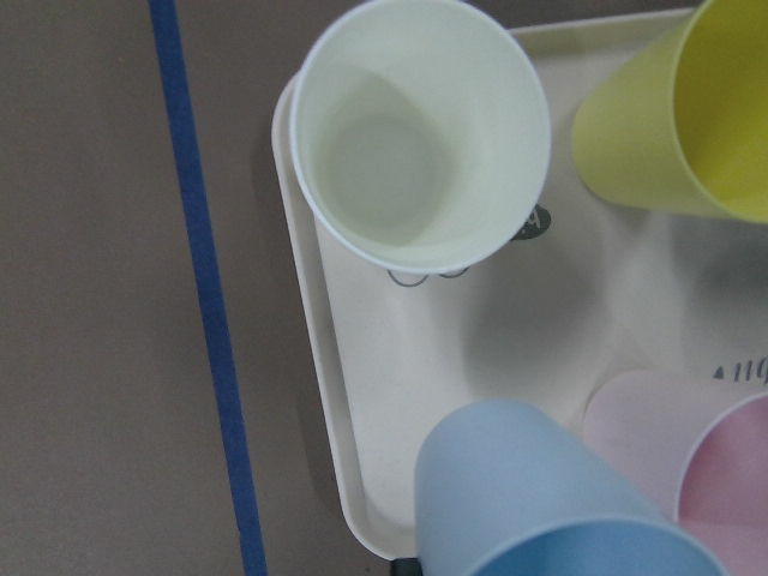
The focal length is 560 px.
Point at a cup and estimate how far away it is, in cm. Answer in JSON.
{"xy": [420, 120], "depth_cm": 23.3}
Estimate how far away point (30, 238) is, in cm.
22.4
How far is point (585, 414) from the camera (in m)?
0.269
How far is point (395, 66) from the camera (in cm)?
19.7
